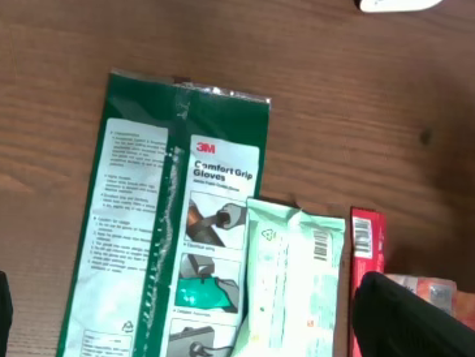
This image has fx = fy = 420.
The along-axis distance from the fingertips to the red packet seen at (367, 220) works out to 22 centimetres.
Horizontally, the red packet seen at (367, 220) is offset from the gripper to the right.
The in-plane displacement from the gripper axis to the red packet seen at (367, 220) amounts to 16 centimetres to the right and 14 centimetres down.
